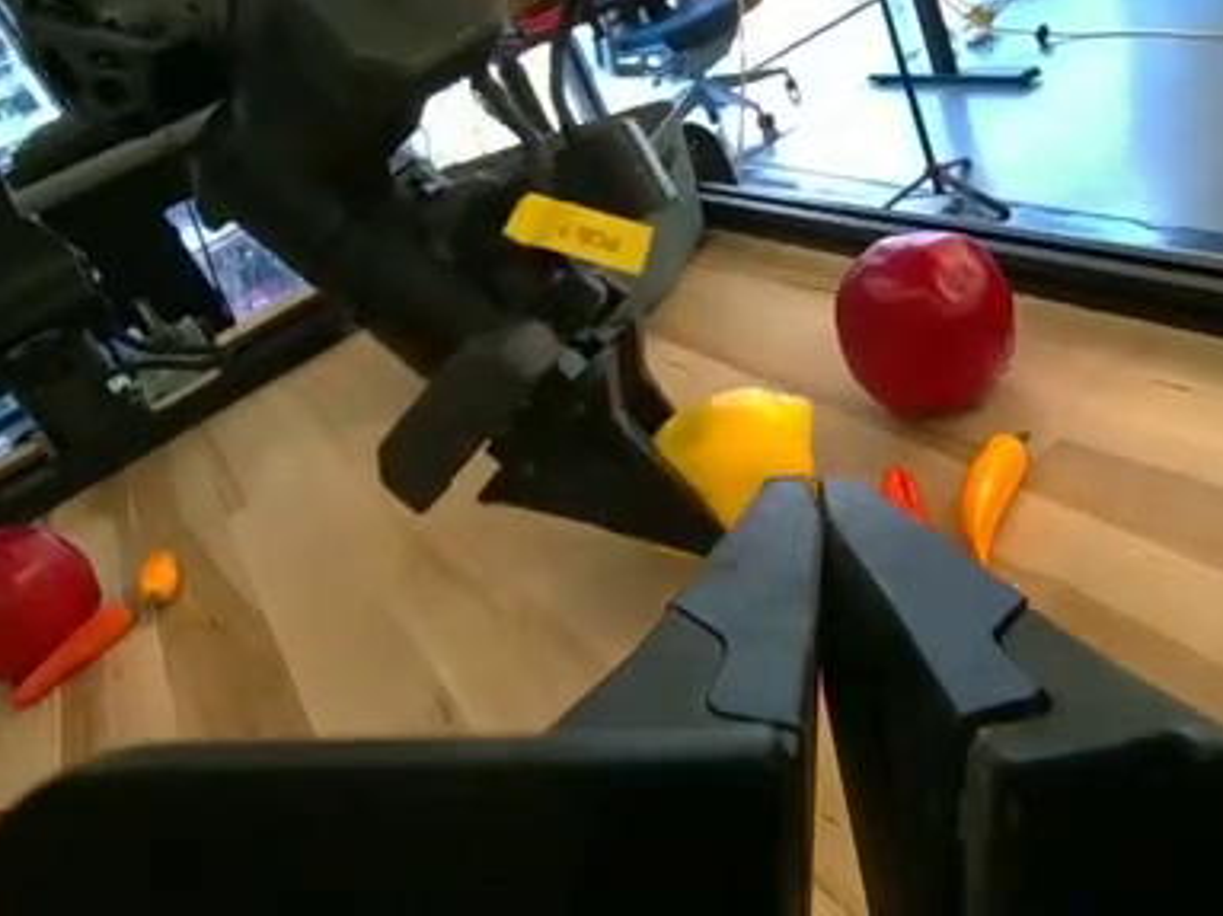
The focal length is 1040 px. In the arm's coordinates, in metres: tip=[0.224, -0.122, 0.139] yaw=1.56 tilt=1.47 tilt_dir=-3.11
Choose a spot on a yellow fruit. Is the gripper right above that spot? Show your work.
Yellow fruit: at (736, 438)
Spot straight below the gripper: below the picture
Error right in the picture: about -0.048 m
Error up in the picture: about 0.193 m
Picture right, in the arm's axes = (cos(yaw), sin(yaw)) = (cos(1.56), sin(1.56)) = (0.011, 1.000)
Picture up, in the arm's axes = (-sin(yaw), cos(yaw)) = (-1.000, 0.011)
Move = error right * picture right + error up * picture up = -0.048 * (0.011, 1.000) + 0.193 * (-1.000, 0.011) = (-0.194, -0.046) m
Target = tip + move = (0.224, -0.122) + (-0.194, -0.046) = (0.030, -0.168) m
Distance to move = sqrt((-0.194)^2 + (-0.046)^2) = 0.199 m
Lined up (within 0.02 m)? 0.199 >= 0.02, so no
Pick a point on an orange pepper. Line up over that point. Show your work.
Orange pepper: at (1001, 467)
Spot straight below the gripper: below the picture
Error right in the picture: about 0.029 m
Error up in the picture: about 0.191 m
Picture right, in the arm's axes = (cos(yaw), sin(yaw)) = (cos(1.56), sin(1.56)) = (0.011, 1.000)
Picture up, in the arm's axes = (-sin(yaw), cos(yaw)) = (-1.000, 0.011)
Move = error right * picture right + error up * picture up = 0.029 * (0.011, 1.000) + 0.191 * (-1.000, 0.011) = (-0.191, 0.031) m
Target = tip + move = (0.224, -0.122) + (-0.191, 0.031) = (0.033, -0.091) m
Distance to move = sqrt((-0.191)^2 + 0.031^2) = 0.193 m
Lined up before moving (within 0.02 m)? 0.193 >= 0.02, so no
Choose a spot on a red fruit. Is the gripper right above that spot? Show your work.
Red fruit: at (921, 307)
Spot straight below the gripper: below the picture
Error right in the picture: about 0.021 m
Error up in the picture: about 0.242 m
Picture right, in the arm's axes = (cos(yaw), sin(yaw)) = (cos(1.56), sin(1.56)) = (0.011, 1.000)
Picture up, in the arm's axes = (-sin(yaw), cos(yaw)) = (-1.000, 0.011)
Move = error right * picture right + error up * picture up = 0.021 * (0.011, 1.000) + 0.242 * (-1.000, 0.011) = (-0.242, 0.024) m
Target = tip + move = (0.224, -0.122) + (-0.242, 0.024) = (-0.018, -0.098) m
Distance to move = sqrt((-0.242)^2 + 0.024^2) = 0.243 m
Lined up (within 0.02 m)? 0.243 >= 0.02, so no
